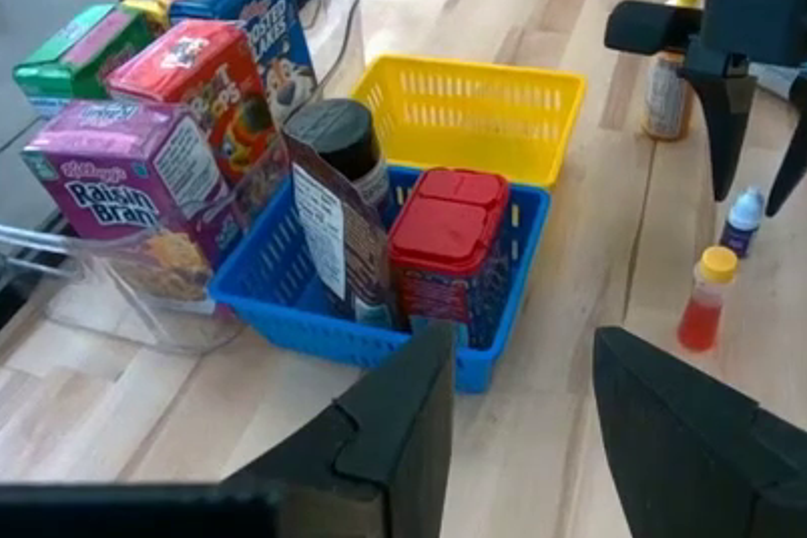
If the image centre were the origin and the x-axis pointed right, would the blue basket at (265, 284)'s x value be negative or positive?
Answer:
negative
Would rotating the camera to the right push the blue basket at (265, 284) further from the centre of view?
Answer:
yes
